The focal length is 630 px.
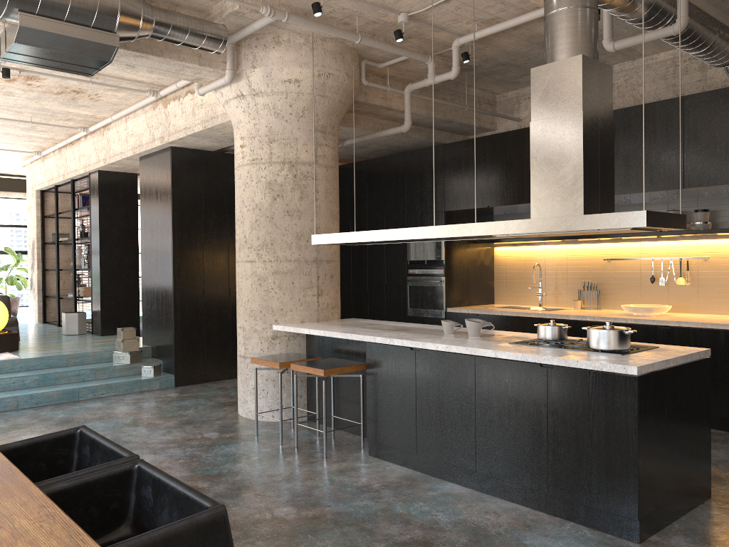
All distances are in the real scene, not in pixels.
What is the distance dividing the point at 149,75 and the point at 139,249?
10.1 meters

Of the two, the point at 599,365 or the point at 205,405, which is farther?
the point at 205,405

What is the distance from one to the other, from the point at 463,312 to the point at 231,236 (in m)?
3.22

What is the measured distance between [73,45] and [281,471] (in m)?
3.40

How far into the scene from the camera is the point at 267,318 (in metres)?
6.12

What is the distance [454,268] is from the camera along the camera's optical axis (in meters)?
8.11

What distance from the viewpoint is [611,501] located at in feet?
11.4

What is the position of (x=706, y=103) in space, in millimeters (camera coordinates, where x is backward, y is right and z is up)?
(-5632, 3051, 1515)

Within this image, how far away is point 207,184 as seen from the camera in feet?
27.0

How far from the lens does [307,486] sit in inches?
169

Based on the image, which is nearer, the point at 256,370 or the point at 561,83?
the point at 561,83

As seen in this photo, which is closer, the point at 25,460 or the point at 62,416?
the point at 25,460

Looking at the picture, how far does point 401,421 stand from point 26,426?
3.78 meters

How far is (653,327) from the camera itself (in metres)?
6.02

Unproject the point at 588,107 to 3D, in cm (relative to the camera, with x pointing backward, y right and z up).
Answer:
(-392, 139, 103)

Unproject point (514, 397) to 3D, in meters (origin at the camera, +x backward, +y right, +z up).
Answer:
(-3.93, 0.93, -0.77)

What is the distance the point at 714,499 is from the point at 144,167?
7.45m

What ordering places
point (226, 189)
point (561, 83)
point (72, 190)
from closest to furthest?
point (561, 83), point (226, 189), point (72, 190)

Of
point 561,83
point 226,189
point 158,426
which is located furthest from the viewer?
point 226,189

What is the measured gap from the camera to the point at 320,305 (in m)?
6.23

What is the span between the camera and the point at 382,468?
468cm

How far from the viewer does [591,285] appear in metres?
7.44

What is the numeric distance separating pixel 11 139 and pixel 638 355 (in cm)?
1041
